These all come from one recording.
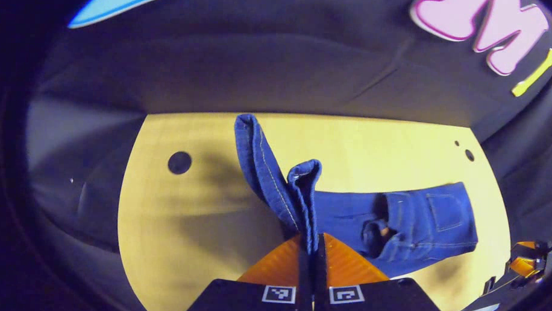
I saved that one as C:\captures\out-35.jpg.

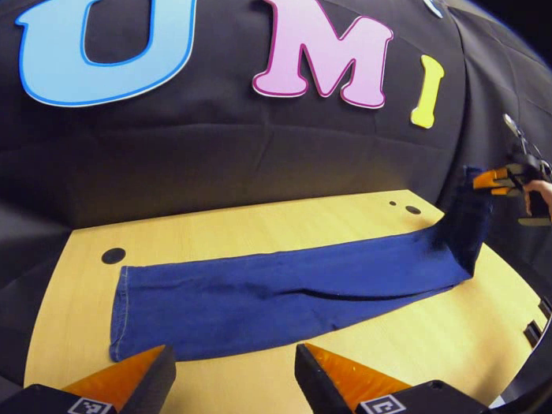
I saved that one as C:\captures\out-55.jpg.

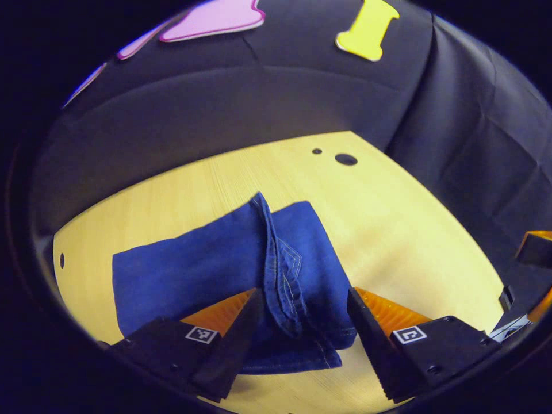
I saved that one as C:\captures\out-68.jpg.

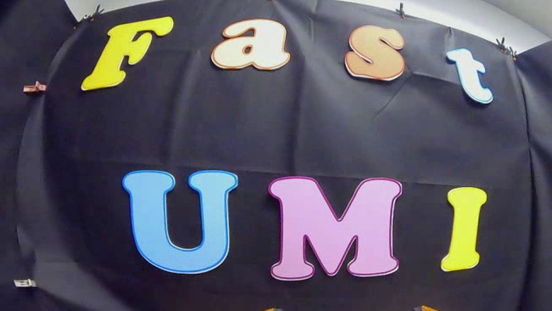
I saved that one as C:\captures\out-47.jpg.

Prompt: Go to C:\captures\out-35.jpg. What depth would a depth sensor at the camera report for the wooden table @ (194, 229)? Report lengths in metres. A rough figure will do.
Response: The depth is 0.30 meters.

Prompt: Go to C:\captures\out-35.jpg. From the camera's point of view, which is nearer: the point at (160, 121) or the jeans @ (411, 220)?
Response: That would be the jeans @ (411, 220).

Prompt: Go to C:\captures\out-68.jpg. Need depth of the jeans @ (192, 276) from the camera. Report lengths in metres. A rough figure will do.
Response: Estimated at 0.21 meters.

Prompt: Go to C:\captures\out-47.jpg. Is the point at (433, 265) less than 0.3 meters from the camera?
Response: No.

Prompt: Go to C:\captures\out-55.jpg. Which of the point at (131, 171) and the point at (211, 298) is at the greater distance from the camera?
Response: The point at (131, 171), it's more distant.

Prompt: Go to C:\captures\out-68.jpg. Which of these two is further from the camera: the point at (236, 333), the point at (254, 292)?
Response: The point at (254, 292) is farther.

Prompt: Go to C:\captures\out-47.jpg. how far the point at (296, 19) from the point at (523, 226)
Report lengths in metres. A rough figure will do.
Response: ~1.12 meters

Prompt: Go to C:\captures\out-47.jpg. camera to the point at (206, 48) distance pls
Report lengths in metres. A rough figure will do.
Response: Somewhere near 0.74 meters.

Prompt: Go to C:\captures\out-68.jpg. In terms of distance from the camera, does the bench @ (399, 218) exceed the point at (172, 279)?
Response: Yes.

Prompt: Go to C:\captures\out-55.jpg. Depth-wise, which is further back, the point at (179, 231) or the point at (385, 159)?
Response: The point at (385, 159) is further away.

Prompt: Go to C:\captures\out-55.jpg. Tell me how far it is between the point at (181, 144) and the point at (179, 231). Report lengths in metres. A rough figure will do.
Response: It comes to 0.22 meters.

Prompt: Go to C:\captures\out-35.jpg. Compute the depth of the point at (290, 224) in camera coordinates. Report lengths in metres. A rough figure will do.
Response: It's about 0.14 meters away.

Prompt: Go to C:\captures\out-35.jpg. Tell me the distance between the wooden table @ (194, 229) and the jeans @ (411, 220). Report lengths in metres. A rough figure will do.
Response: Roughly 0.41 meters.

